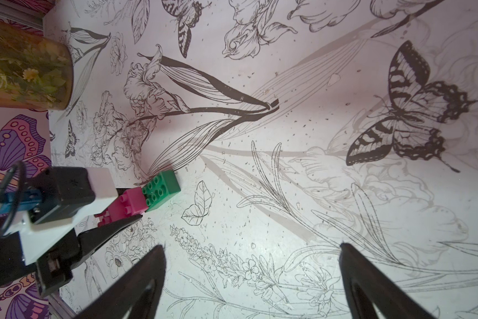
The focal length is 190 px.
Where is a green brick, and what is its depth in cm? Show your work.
Location: (161, 189)
Edges: (145, 200), (175, 177)
Span in pixels = sqrt((175 - 145)^2 + (200 - 177)^2) = 38 px
Actual span: about 5.1 cm
Depth = focal length * actual span / span in pixels = 190 * 5.1 / 38 = 25.5 cm
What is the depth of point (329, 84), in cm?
16.0
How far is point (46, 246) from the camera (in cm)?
15.7
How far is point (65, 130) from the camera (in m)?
0.449
